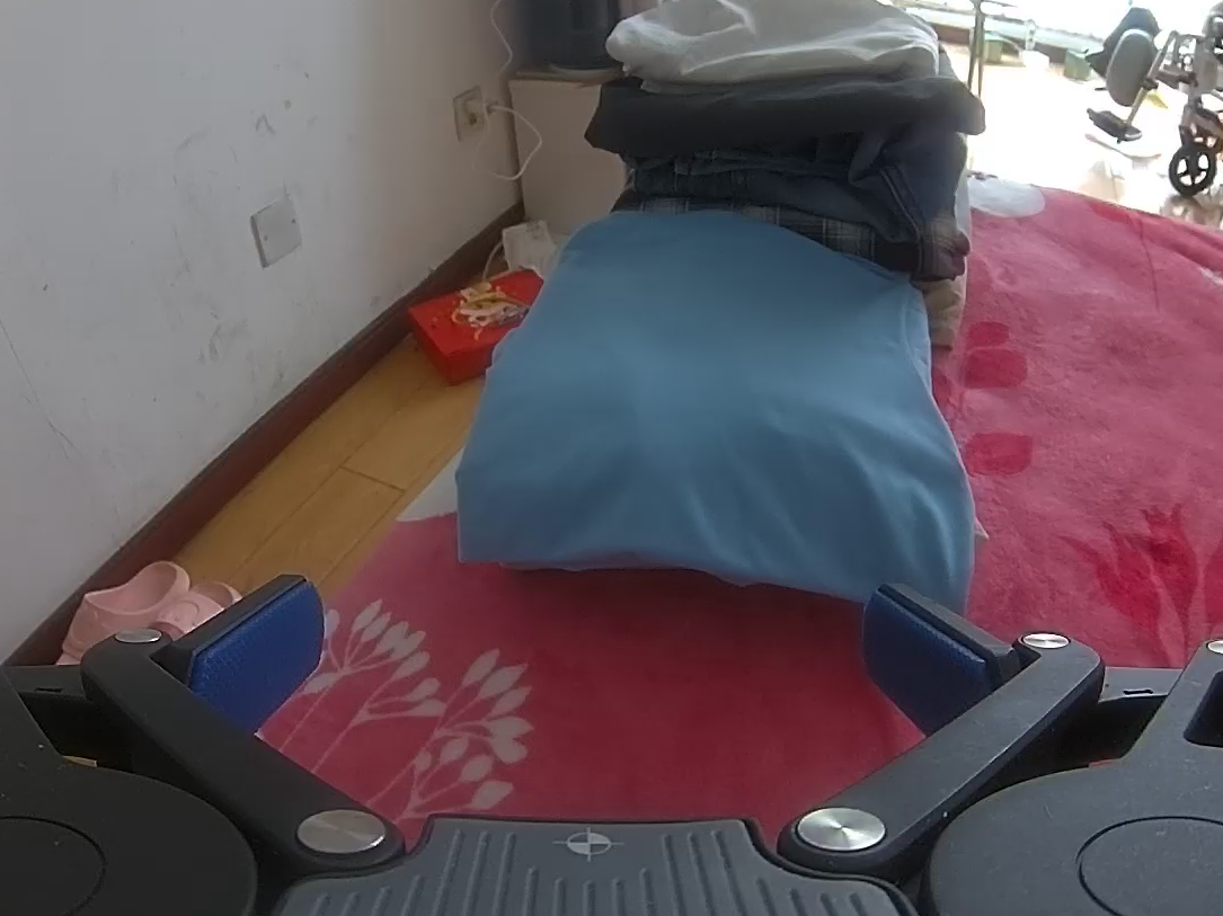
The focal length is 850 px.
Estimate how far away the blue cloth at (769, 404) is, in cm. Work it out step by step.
Actual size ≈ 18.9 cm
Edge pixels: (488, 375), (943, 422)
Size in pixels = √((943 - 488)² + (422 - 375)²) = 457 px
Distance from the camera = focal length · actual size / size in pixels = 850 · 18.9 / 457 = 35.2 cm
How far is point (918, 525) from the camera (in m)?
0.288
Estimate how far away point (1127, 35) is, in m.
1.809
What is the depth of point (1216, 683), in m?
0.074
